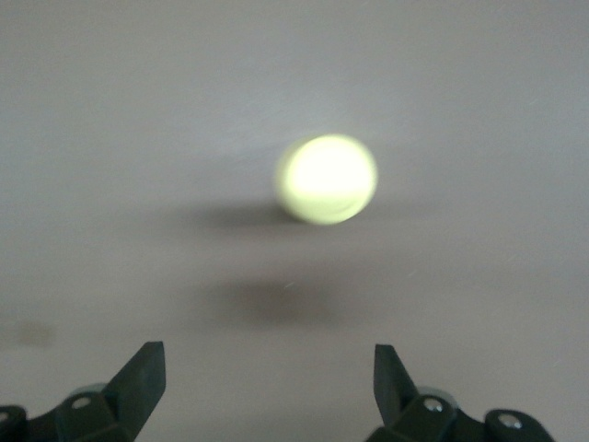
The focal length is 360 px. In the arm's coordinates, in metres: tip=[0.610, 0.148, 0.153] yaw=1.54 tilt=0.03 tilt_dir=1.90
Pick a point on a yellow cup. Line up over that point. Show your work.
Yellow cup: pixel (327, 180)
Going straight down, the gripper lands at: (278, 270)
Error right in the image ≈ 0.034 m
Error up in the image ≈ 0.079 m
Image right, in the arm's axes = (cos(yaw), sin(yaw)) = (cos(1.54), sin(1.54)) = (0.031, 1.000)
Image up, in the arm's axes = (-sin(yaw), cos(yaw)) = (-1.000, 0.031)
Move = error right · image right + error up · image up = 0.034 · (0.031, 1.000) + 0.079 · (-1.000, 0.031) = (-0.078, 0.036) m
New position = tip + move = (0.610, 0.148) + (-0.078, 0.036) = (0.532, 0.184) m
Distance to move = √((-0.078)² + 0.036²) = 0.086 m
Lined up already (within 0.02 m)? 0.086 ≥ 0.02, so no
